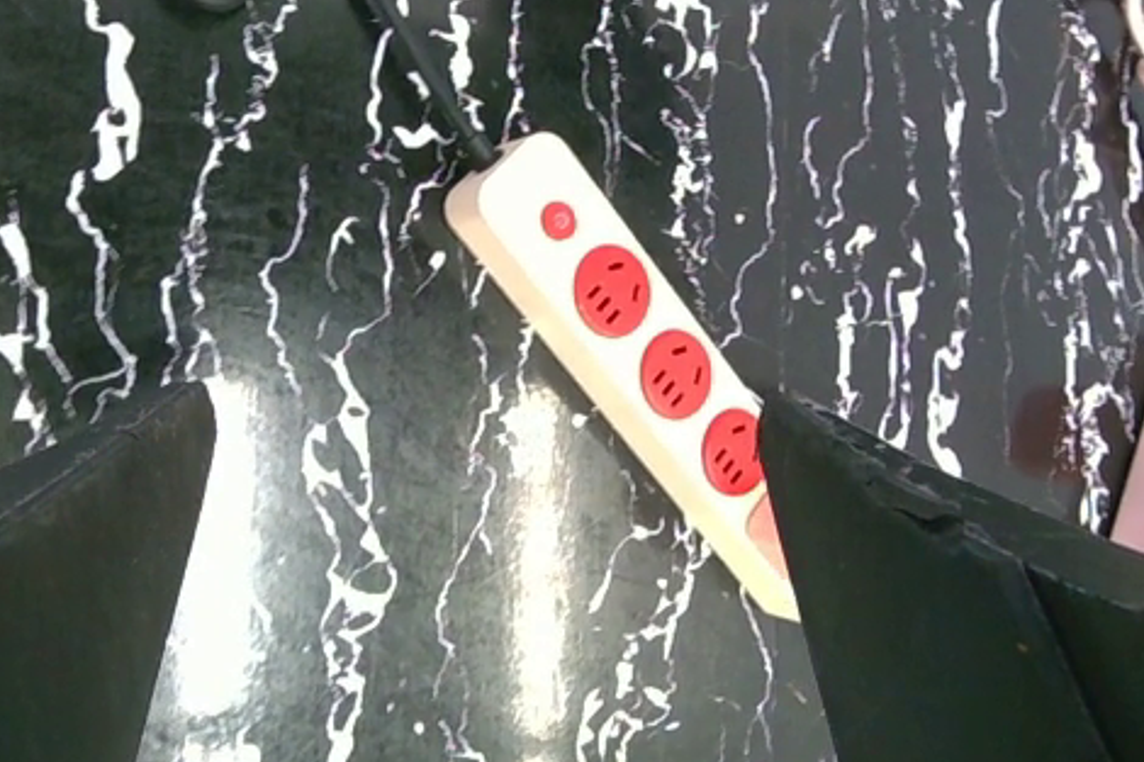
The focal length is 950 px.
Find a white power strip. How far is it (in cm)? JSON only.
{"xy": [531, 215], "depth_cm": 35.3}
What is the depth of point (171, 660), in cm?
31.3
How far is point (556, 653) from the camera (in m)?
0.38
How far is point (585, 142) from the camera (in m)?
0.40
